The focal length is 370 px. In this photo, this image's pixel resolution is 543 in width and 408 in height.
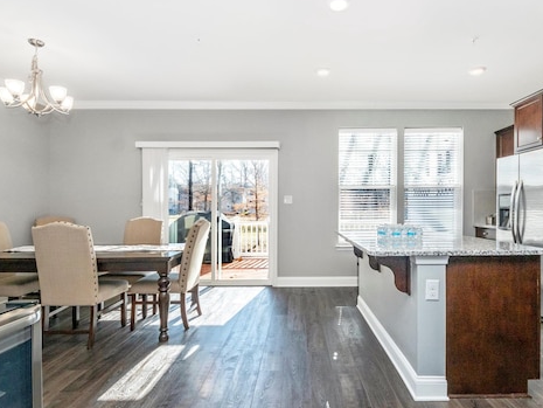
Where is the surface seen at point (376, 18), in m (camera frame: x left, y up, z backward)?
(-0.84, 1.48, -2.95)

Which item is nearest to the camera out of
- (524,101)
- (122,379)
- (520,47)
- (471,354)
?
(471,354)

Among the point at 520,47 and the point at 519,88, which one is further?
the point at 519,88

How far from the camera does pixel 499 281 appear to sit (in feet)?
7.07

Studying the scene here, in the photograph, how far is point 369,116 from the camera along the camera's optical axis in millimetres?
5342

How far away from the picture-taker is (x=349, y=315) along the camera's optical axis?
12.8 ft

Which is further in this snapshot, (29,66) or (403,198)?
(403,198)

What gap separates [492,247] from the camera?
2.30m

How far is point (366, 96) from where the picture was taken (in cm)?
503

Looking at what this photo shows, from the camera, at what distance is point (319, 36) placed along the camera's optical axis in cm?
329

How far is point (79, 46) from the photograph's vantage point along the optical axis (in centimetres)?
363

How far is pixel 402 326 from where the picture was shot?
8.30 feet

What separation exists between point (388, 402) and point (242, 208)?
3.71m

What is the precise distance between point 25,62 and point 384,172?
15.0 feet

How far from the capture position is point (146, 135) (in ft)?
18.3

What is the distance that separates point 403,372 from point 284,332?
124 centimetres

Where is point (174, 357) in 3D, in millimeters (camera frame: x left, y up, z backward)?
(749, -1196, -2925)

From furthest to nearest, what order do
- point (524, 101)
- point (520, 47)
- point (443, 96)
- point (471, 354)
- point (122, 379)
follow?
point (443, 96) > point (524, 101) > point (520, 47) > point (122, 379) > point (471, 354)

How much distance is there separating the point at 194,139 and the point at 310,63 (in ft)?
7.40

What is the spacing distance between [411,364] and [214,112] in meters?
4.31

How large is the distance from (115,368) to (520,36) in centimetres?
431

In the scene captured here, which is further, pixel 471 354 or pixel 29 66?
pixel 29 66

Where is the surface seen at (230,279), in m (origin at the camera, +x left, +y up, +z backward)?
(0.59, -1.12, -5.47)
